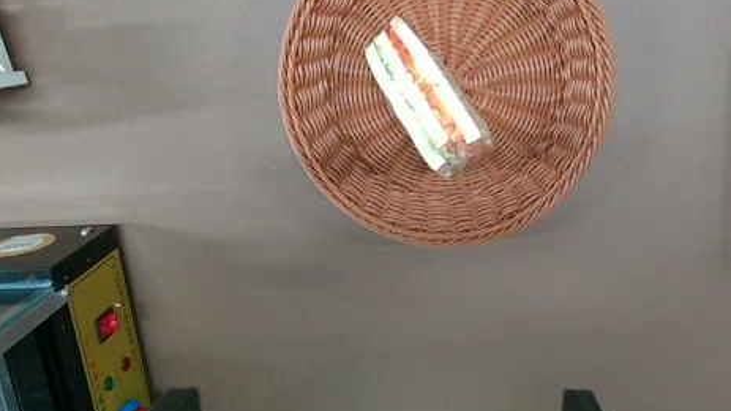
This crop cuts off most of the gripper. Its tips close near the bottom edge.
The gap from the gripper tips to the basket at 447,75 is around 39.3 cm.
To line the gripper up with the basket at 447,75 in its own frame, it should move 2.8 cm to the right and 9.9 cm up.
